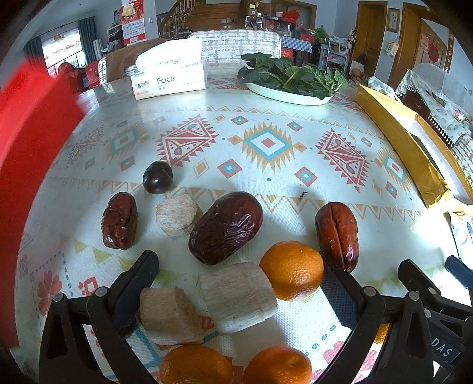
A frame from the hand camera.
- the dark round fruit at pixel [158, 175] or the dark red wrinkled date at pixel [232, 221] in front: The dark red wrinkled date.
- the dark red wrinkled date at pixel [232, 221] real width: 0.029 m.
- the dark red wrinkled date at pixel [232, 221] length: 0.050 m.
